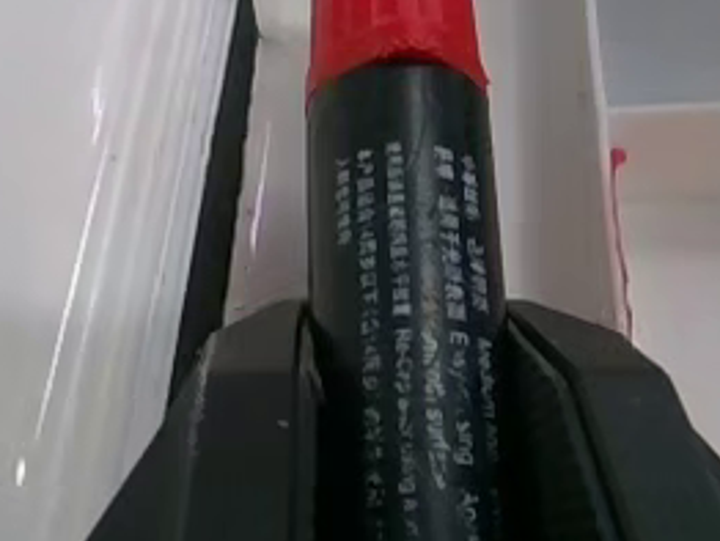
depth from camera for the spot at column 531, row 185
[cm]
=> 13.6
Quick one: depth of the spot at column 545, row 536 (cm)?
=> 7.5
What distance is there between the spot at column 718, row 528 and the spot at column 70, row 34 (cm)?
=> 9.5
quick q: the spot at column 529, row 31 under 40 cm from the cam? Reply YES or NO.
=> YES
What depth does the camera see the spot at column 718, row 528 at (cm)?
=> 6.5
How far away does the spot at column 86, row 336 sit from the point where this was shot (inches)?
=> 4.5
